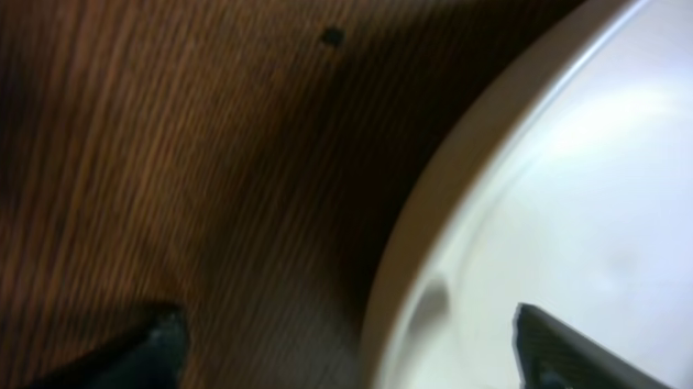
- Guess how far the spot at pixel [34, 145] is from the lens. Answer in a sentence.
- From where the picture was taken, the spot at pixel [34, 145] is about 0.08 m away.
- What's the depth to the spot at pixel [343, 58]? Answer in a sentence.
- The distance from the camera to the spot at pixel [343, 58] is 0.08 m.
- Can you estimate how far the spot at pixel [29, 213] is from the spot at pixel [311, 139]? Answer in a sentence.
- As the crow flies, the spot at pixel [311, 139] to the spot at pixel [29, 213] is 0.07 m.
- distance camera the spot at pixel [311, 139]
Answer in a sentence.
- The spot at pixel [311, 139] has a depth from the camera of 0.09 m.
- is the spot at pixel [659, 252] further away than 0.066 m from cam
- Yes.
- How far from the camera would you say the spot at pixel [296, 104] is? Tell me briefly.
- The depth of the spot at pixel [296, 104] is 0.09 m.
- The spot at pixel [15, 51] is how far from the camera? Answer in a sentence.
- The spot at pixel [15, 51] lies at roughly 0.07 m from the camera.
- I'd like the distance from the camera to the spot at pixel [29, 213]. Answer in a sentence.
- The distance between the lens and the spot at pixel [29, 213] is 0.08 m.
